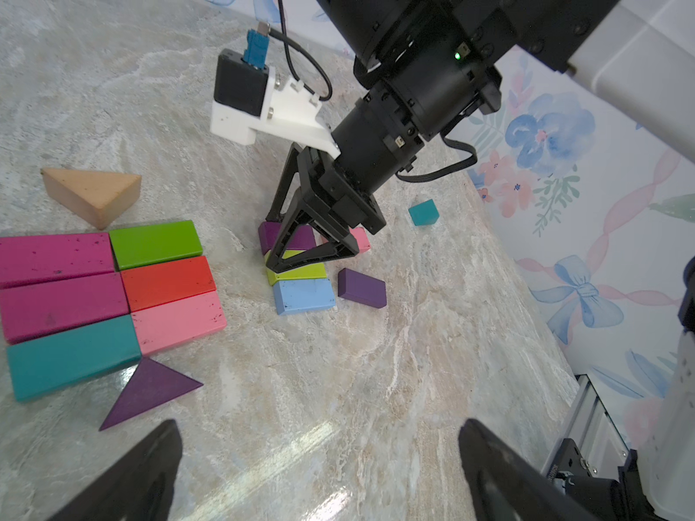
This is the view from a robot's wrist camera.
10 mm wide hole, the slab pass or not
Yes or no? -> No.
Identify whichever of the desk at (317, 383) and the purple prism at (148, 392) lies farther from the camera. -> Probably the desk.
